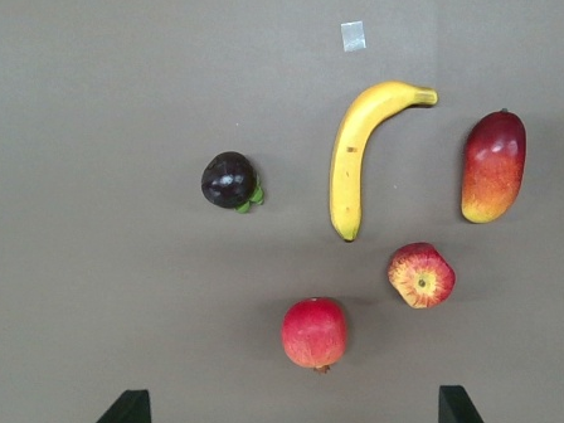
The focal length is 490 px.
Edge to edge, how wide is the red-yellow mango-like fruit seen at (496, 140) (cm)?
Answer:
5.8
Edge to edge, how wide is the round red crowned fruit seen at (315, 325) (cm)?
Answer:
7.3
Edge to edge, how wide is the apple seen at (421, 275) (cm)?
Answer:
5.9
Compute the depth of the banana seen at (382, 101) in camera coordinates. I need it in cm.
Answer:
51.3
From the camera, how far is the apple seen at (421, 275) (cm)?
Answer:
51.7
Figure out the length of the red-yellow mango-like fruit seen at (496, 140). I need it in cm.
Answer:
11.5
